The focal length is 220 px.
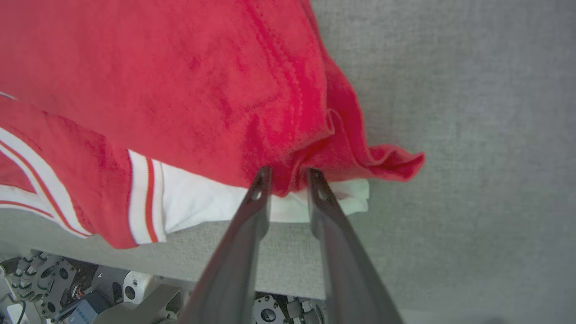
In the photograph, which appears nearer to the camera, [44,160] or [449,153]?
[449,153]

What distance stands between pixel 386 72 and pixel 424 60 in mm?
17

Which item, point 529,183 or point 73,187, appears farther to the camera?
point 73,187

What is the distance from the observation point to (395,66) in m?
0.100

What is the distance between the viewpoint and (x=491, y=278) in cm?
11.3

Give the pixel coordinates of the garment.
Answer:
(180, 89)

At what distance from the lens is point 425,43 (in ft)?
0.316

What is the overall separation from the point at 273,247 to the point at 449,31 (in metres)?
0.141

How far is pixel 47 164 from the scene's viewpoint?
0.449 ft

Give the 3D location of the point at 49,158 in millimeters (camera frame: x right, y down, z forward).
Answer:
(-151, -1, 132)

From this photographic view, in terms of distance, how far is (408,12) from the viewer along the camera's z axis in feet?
0.317

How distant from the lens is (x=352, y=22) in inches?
4.00

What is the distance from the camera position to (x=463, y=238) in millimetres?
110

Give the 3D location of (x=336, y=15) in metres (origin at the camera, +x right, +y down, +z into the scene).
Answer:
(0.024, -0.071, 0.105)

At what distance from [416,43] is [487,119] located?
0.157 ft

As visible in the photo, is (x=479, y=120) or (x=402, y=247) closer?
(x=479, y=120)

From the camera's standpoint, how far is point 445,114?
10.1 cm

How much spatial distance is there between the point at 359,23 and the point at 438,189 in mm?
90
